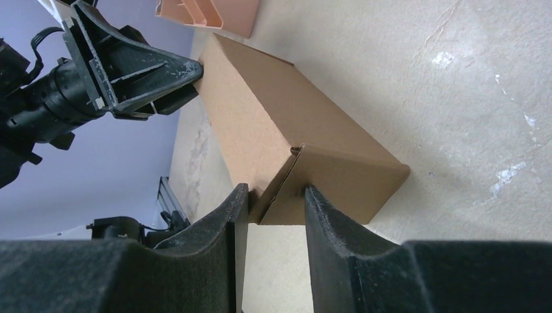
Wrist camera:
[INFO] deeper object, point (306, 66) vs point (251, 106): point (306, 66)
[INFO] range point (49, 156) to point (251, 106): 67.3 cm
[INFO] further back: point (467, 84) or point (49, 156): point (49, 156)
